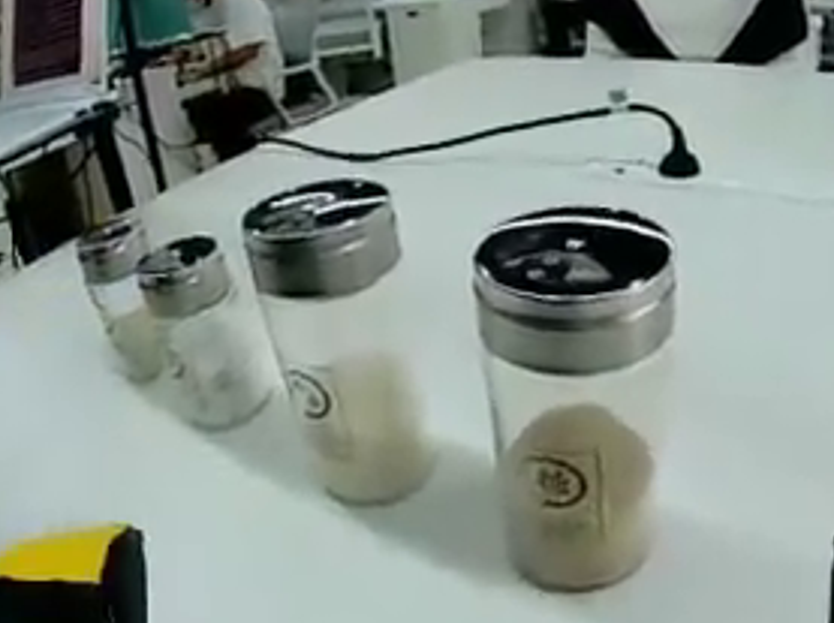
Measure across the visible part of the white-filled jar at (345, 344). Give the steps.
Physical span ≈ 4.5 cm
Opposite edges: (280, 361), (403, 330)
Span in the image = √((403 - 280)² + (361 - 330)²) = 127 px
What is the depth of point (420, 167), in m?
0.626
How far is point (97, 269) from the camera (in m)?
0.295
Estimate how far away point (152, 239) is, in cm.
53.4
